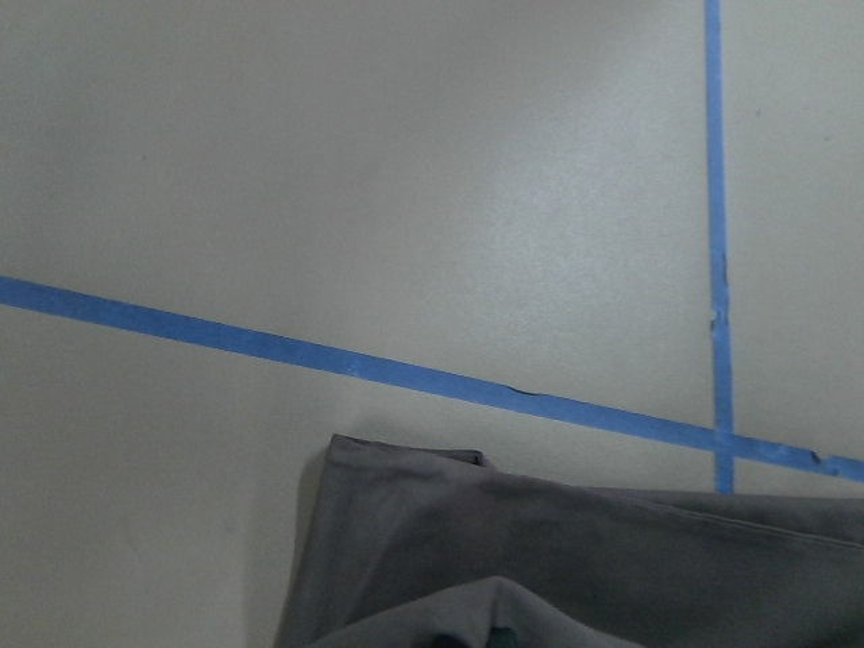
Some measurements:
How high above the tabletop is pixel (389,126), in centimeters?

0.0

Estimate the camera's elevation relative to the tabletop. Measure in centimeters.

24.2

